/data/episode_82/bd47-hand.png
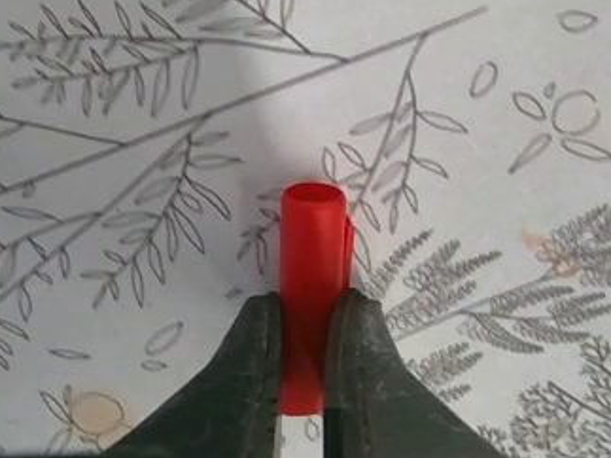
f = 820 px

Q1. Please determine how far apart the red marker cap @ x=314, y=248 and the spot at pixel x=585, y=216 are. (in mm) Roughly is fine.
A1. ~51 millimetres.

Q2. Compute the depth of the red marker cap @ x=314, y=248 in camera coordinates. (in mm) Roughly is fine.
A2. ~136 millimetres.

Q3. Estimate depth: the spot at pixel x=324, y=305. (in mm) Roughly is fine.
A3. ~137 millimetres.

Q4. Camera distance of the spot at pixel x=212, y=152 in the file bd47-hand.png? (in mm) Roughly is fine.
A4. ~141 millimetres.

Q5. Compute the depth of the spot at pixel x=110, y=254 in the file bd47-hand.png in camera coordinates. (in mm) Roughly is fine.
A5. ~148 millimetres.

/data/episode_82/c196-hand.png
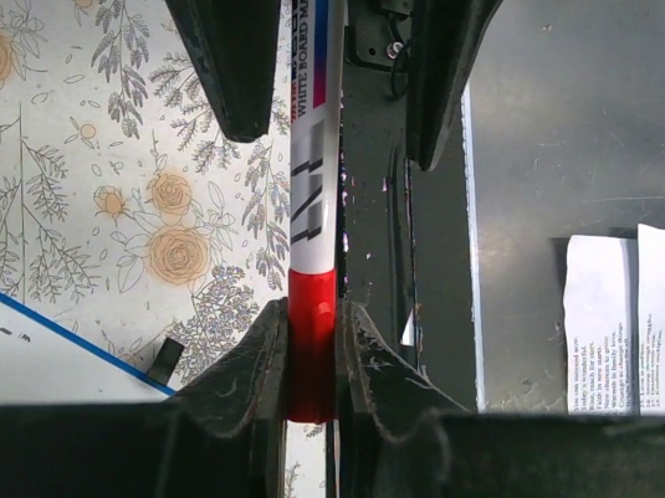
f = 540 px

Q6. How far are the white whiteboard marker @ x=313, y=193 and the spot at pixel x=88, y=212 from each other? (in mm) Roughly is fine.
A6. ~270 millimetres.

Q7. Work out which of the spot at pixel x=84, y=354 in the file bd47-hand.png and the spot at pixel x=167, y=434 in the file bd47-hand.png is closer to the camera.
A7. The spot at pixel x=167, y=434 in the file bd47-hand.png.

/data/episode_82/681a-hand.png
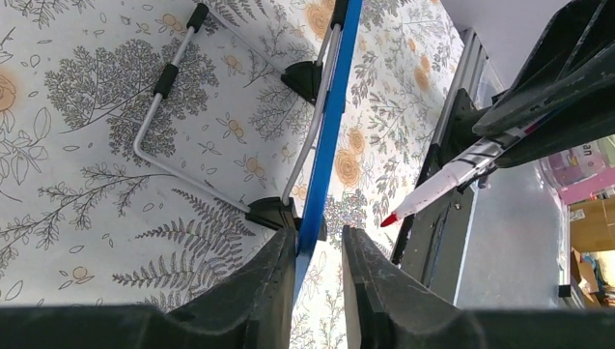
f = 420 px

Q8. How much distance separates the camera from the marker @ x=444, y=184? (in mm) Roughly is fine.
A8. ~163 millimetres.

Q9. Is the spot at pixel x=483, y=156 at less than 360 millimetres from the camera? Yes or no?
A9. Yes.

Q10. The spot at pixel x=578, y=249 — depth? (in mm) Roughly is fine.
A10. ~3056 millimetres.

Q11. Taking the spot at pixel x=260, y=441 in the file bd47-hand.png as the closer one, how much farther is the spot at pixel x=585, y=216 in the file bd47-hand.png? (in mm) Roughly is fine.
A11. ~64 millimetres.

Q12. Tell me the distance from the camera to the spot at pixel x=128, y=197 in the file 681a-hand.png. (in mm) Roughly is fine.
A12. ~281 millimetres.

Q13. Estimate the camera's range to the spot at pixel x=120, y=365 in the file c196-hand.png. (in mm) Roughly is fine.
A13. ~311 millimetres.

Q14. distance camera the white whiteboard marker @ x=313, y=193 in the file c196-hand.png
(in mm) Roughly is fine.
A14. ~112 millimetres.

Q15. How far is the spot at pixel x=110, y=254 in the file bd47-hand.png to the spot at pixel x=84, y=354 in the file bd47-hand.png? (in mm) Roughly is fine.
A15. ~22 millimetres.

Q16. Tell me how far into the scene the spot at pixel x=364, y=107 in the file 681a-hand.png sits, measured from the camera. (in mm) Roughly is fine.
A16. ~503 millimetres.

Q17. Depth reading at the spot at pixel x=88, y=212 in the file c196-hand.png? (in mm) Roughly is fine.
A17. ~336 millimetres.

